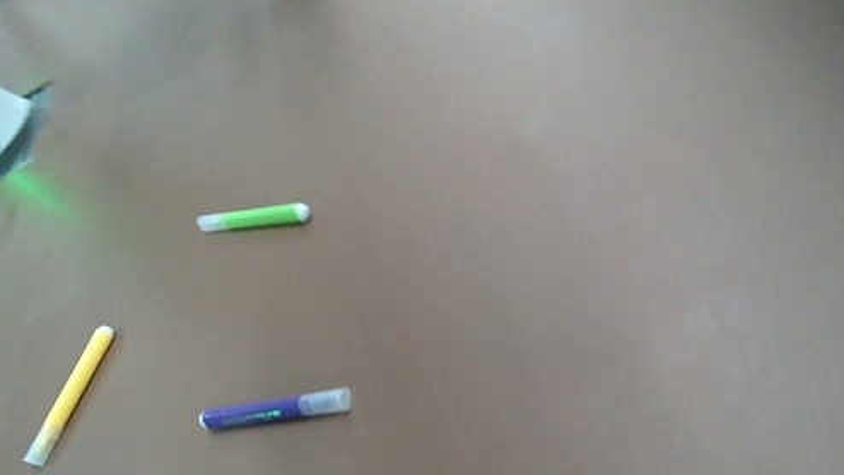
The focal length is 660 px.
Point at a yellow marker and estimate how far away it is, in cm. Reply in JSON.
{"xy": [96, 349], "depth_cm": 60.7}
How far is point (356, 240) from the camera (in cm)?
53.9
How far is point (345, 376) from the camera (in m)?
0.47
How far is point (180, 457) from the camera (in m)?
0.51
